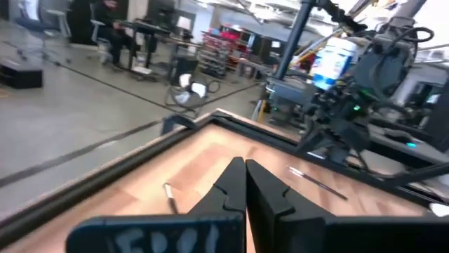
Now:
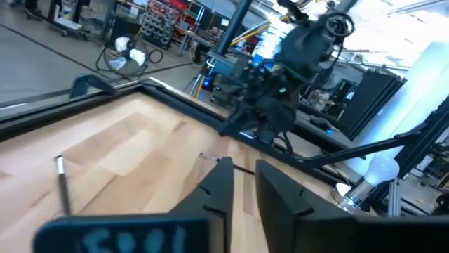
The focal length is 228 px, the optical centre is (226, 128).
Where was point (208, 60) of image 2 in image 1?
[267, 86]
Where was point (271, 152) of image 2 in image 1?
[346, 172]
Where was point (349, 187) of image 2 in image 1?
[447, 208]
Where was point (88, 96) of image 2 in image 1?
[175, 132]
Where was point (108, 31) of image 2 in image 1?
[172, 71]
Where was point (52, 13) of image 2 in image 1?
[130, 63]
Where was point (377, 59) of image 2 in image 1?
out of view
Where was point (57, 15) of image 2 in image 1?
[134, 65]
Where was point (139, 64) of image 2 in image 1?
[201, 95]
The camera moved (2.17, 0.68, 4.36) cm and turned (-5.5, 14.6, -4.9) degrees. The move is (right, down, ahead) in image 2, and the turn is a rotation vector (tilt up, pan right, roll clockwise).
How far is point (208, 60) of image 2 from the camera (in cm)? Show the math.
In image 1: (267, 86)
Lens distortion: small
Corrected for the turn = (267, 86) rotated by (5.5, -14.6, 4.9) degrees = (213, 65)
Disparity in x = 213 - 208 = 5 px, too small to triangulate
Estimated depth ≈ 95.7 cm
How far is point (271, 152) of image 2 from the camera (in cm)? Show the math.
In image 1: (346, 172)
Lens distortion: small
Corrected for the turn = (346, 172) rotated by (5.5, -14.6, 4.9) degrees = (275, 153)
Disparity in x = 275 - 271 = 4 px, too small to triangulate
Estimated depth ≈ 61.6 cm
